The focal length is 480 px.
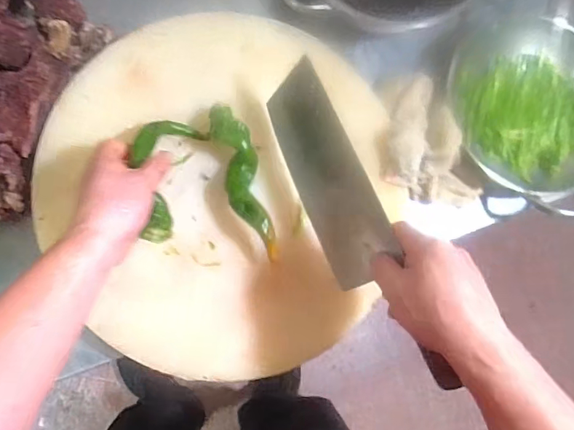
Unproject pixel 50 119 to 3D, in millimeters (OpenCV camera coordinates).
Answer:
(-266, -108, 510)

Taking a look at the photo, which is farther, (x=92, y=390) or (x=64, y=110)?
(x=92, y=390)

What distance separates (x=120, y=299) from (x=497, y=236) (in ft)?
4.25

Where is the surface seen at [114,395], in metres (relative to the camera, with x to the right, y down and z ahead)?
(-0.470, 0.491, 1.253)

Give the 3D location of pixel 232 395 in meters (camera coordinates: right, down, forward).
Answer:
(-0.155, 0.501, 1.323)

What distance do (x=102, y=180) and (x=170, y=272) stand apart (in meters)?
0.15

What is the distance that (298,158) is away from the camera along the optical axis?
548mm

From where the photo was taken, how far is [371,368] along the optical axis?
1.39m

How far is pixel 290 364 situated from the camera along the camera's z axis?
1.720 ft

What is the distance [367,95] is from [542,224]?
1.15m

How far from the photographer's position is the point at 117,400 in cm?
125.4

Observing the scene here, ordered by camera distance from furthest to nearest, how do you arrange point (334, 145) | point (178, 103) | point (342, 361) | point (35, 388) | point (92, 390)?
point (342, 361) → point (92, 390) → point (178, 103) → point (334, 145) → point (35, 388)

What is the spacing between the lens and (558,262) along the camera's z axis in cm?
156.8

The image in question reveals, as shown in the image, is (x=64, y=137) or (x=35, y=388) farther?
(x=64, y=137)

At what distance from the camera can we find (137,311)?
0.50 m

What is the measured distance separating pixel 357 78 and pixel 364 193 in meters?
0.19

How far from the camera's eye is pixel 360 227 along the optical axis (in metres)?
0.49

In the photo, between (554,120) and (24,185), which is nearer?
(24,185)

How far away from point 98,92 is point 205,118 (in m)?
0.13

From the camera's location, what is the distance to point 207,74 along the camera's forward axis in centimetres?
55.5

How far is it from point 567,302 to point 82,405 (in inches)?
56.99

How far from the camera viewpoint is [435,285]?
1.287ft

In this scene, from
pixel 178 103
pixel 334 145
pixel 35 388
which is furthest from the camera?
pixel 178 103
